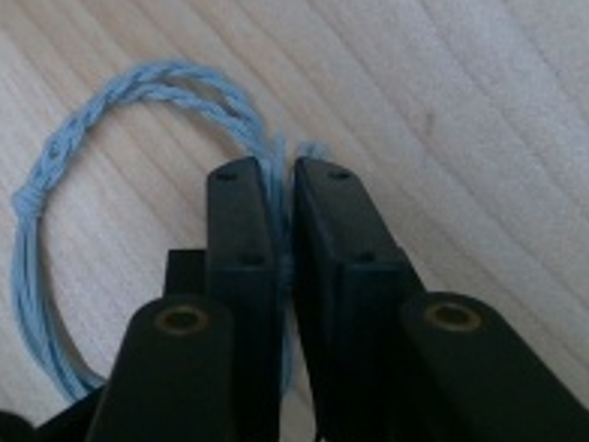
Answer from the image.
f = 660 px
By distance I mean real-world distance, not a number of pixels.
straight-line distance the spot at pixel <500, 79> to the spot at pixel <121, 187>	69 mm
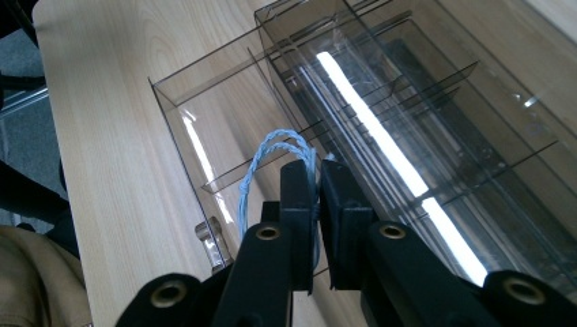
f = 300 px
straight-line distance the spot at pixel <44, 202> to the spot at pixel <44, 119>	862 mm
